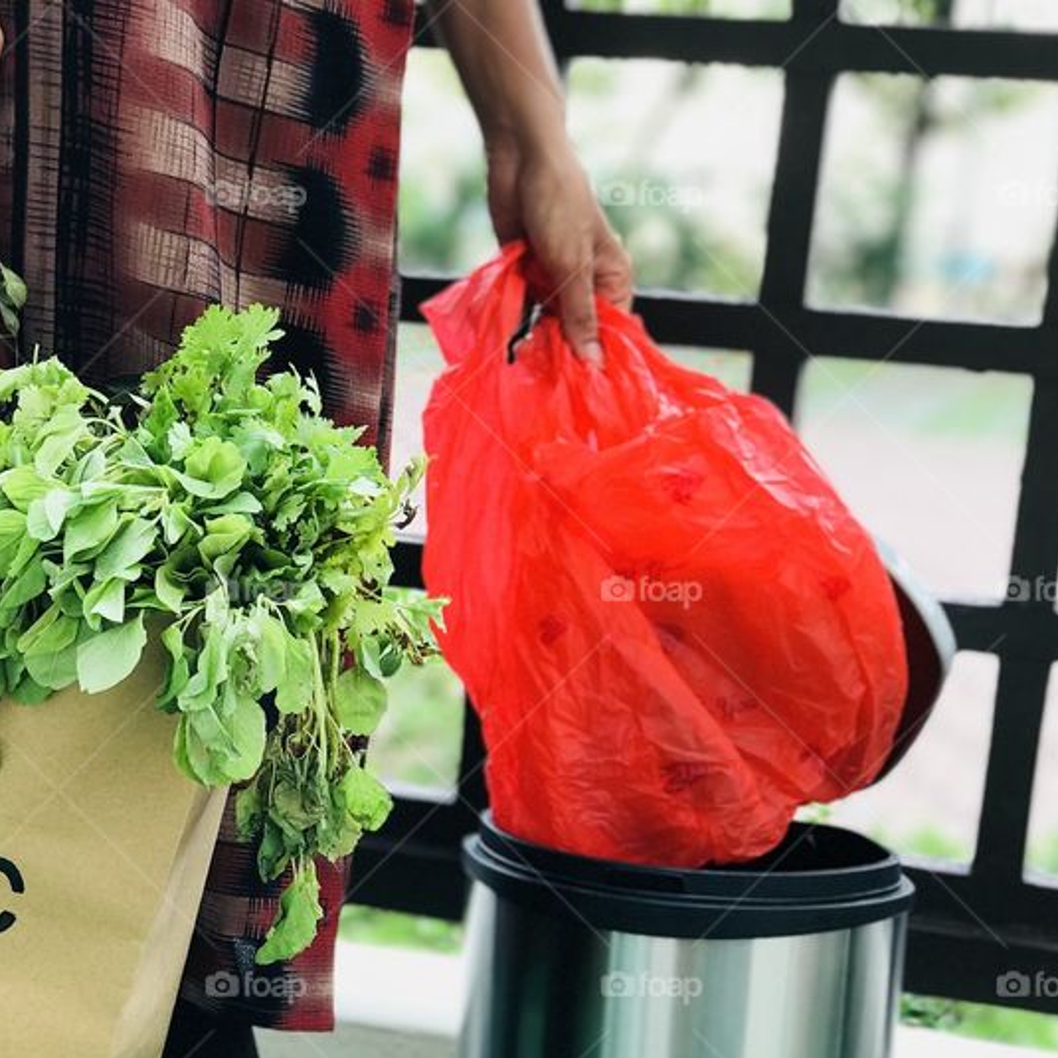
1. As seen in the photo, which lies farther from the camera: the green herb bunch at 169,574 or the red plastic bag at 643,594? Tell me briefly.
The red plastic bag is further away.
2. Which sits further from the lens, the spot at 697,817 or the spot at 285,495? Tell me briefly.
The spot at 697,817 is the farther one.
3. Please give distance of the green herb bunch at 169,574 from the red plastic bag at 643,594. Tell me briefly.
Approximately 0.37 m.
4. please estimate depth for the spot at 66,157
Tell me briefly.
Close to 1.33 m.
